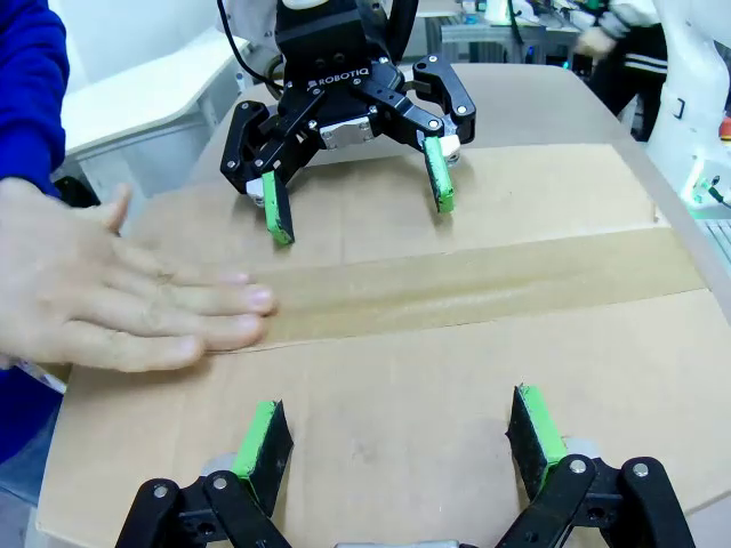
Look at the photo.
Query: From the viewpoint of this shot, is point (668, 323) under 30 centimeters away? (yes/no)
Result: Yes.
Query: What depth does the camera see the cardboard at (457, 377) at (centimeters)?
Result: Approximately 15.4 centimeters.
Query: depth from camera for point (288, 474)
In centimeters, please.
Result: Approximately 14.0 centimeters.
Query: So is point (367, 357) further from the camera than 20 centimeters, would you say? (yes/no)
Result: No.
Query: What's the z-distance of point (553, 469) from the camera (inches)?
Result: Approximately 3.6 inches.
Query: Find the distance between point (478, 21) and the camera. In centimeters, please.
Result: Approximately 129.5 centimeters.
